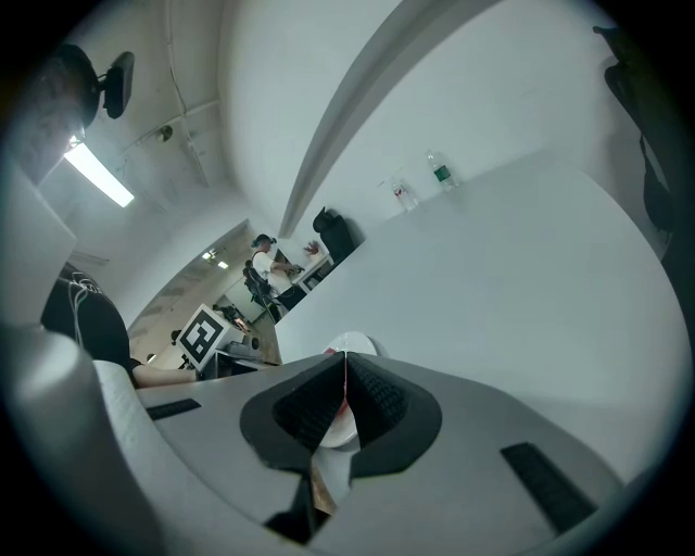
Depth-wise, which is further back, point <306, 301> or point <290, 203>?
point <290, 203>
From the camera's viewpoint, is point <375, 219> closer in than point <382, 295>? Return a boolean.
false
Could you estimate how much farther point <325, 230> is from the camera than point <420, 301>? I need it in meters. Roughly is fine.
1.4 m
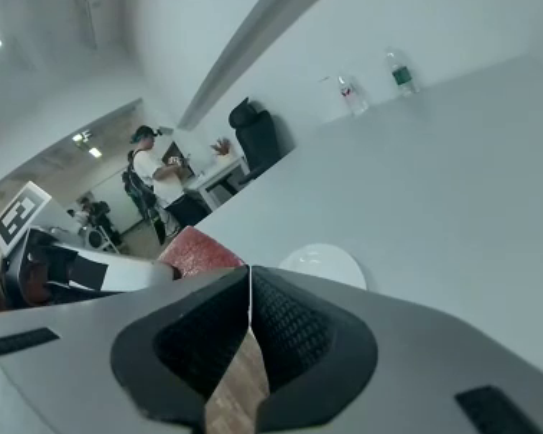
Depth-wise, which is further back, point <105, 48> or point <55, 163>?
point <55, 163>
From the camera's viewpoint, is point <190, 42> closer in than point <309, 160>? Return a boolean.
false
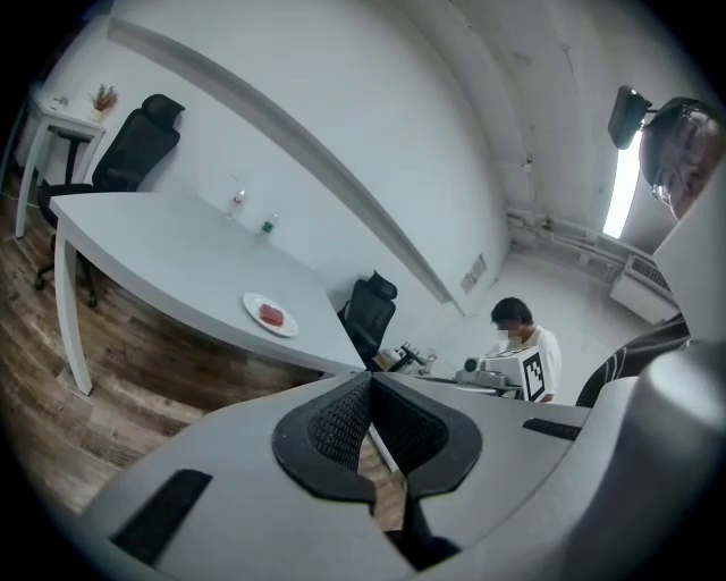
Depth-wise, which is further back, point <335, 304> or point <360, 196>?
point <335, 304>
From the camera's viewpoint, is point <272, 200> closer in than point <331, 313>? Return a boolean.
false
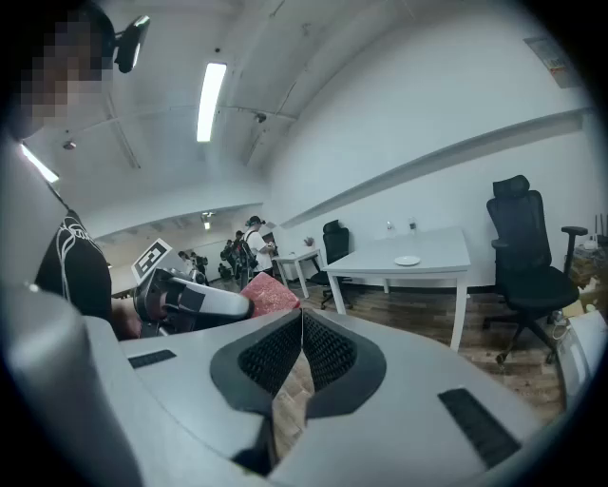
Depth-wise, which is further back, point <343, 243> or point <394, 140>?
point <343, 243>
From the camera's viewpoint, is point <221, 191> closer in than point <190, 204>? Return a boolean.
false
